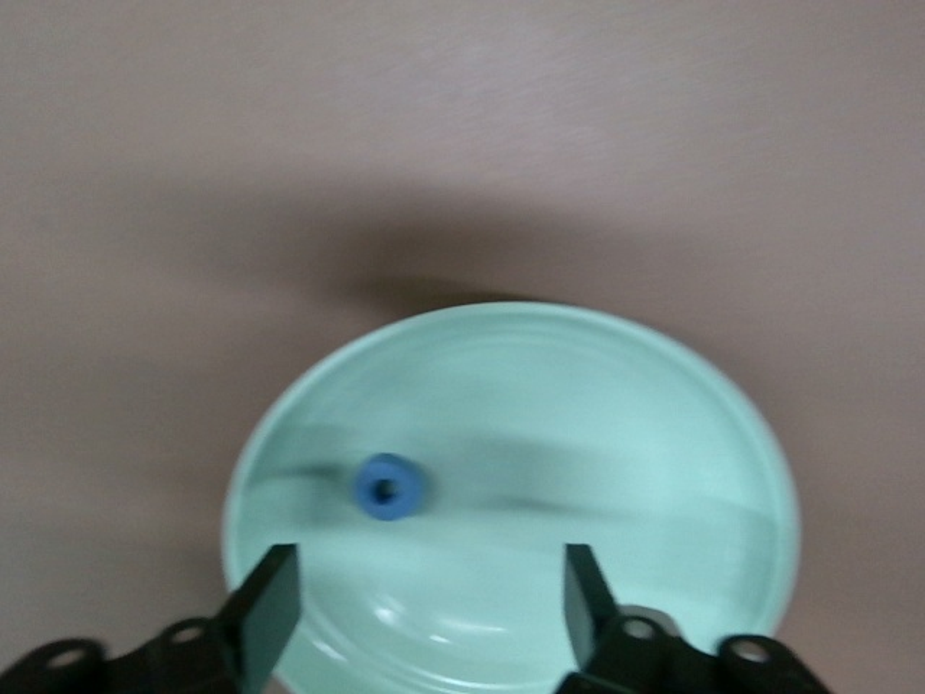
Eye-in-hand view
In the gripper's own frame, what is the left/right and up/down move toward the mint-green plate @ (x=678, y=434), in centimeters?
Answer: Move 8.6cm to the right and 3.0cm up.
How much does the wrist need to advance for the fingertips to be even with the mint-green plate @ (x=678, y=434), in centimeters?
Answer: Estimated 3.9cm.
